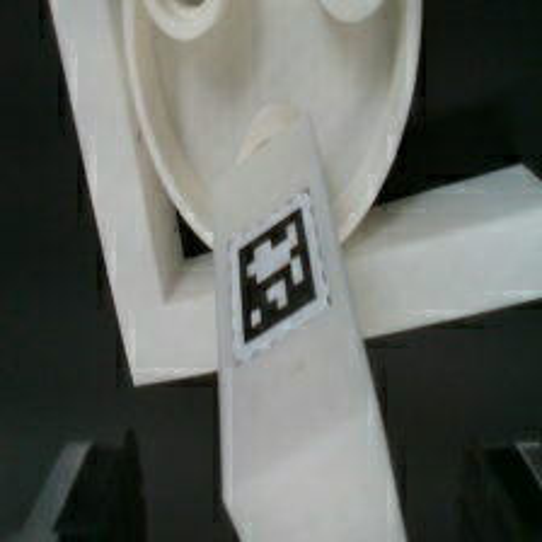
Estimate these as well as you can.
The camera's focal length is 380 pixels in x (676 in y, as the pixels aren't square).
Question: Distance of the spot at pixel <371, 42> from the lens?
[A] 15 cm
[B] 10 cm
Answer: [A]

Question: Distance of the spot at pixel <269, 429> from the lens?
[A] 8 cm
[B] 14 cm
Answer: [A]

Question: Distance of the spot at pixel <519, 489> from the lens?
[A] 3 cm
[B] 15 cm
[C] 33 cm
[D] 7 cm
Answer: [D]

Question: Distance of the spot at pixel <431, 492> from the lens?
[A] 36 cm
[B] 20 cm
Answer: [B]

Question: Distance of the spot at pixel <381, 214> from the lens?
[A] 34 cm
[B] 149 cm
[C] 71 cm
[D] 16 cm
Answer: [D]

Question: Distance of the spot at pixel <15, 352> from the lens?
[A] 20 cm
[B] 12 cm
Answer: [A]

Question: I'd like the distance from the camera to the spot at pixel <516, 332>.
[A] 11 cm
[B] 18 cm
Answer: [B]

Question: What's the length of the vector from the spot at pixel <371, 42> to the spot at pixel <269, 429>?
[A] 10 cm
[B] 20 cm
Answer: [A]

